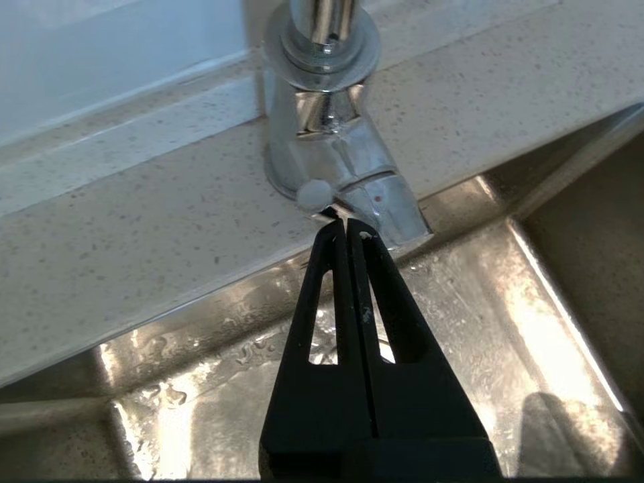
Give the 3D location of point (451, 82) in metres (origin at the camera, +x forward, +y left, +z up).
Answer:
(0.298, -0.088, 0.108)

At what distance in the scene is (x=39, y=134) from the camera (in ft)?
0.843

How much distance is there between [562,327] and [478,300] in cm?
9.4

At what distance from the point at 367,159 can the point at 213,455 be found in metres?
0.351

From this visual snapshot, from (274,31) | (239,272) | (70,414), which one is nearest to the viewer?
(274,31)

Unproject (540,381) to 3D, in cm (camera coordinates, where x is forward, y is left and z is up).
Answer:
(45.8, -22.9, -14.7)

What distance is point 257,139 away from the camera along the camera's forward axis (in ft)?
0.917

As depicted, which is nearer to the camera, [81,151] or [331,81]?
[331,81]

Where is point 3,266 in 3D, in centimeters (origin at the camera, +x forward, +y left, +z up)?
(25.3, 19.1, -1.5)

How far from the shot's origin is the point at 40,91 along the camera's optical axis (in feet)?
0.776

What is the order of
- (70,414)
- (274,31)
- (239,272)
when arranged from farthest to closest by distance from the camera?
1. (70,414)
2. (239,272)
3. (274,31)

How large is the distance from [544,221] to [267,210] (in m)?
0.327

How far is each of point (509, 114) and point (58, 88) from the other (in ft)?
0.914

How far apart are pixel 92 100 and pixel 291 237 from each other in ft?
0.469

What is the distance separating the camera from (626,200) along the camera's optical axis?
1.204 ft

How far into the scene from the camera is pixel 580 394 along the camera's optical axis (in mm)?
456

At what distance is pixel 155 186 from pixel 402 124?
164 millimetres

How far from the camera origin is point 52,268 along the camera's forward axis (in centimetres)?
25.5

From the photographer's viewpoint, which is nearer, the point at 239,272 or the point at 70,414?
the point at 239,272

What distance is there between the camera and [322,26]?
159 mm

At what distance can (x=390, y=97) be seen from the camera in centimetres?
29.3

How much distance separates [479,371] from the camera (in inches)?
18.00

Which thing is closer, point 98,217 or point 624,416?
point 98,217
